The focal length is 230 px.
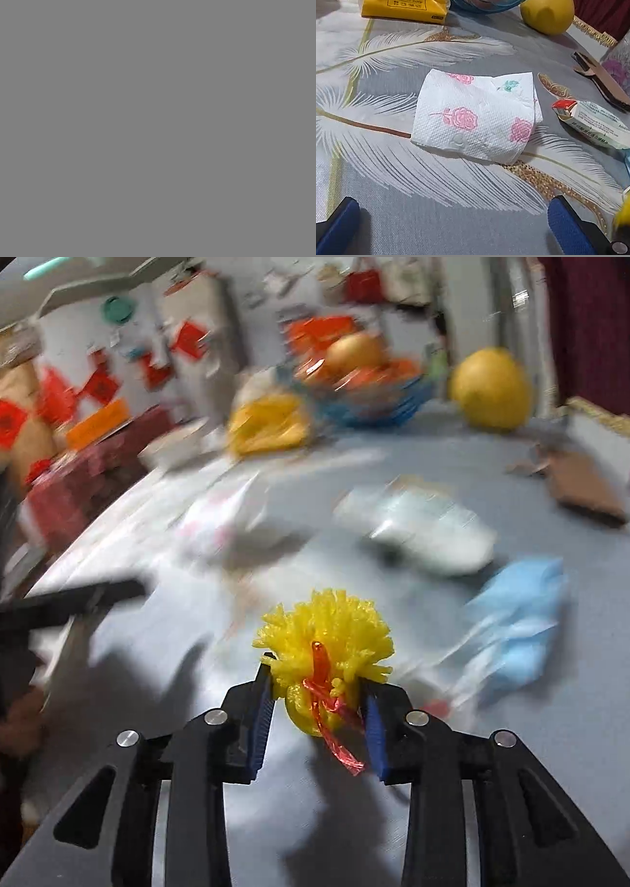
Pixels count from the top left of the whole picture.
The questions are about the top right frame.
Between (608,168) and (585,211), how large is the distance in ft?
0.278

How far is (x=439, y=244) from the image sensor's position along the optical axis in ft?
0.375

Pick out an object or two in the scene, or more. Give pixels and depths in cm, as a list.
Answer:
- rose-printed paper towel (477,116): 15.7 cm
- small medicine box (596,123): 22.4 cm
- yellow fruit (548,8): 42.2 cm

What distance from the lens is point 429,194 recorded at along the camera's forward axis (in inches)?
5.23

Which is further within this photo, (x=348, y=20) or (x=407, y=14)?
(x=407, y=14)

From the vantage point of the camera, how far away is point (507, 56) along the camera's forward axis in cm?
30.7

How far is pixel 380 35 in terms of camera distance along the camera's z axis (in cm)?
23.2

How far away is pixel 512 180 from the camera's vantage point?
165mm

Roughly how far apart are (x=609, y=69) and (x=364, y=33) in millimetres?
716

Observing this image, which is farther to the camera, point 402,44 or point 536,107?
point 402,44

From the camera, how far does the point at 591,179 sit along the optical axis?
7.94 inches

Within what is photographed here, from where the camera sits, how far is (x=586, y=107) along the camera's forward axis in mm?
222

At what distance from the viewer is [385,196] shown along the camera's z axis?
12.1 centimetres

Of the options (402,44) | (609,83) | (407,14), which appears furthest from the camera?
(609,83)

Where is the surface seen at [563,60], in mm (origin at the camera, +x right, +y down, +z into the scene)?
(179, -132, 411)

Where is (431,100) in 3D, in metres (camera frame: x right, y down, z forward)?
(-0.028, -0.019, 0.155)

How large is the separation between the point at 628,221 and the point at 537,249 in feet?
0.266

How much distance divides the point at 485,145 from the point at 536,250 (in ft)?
0.265
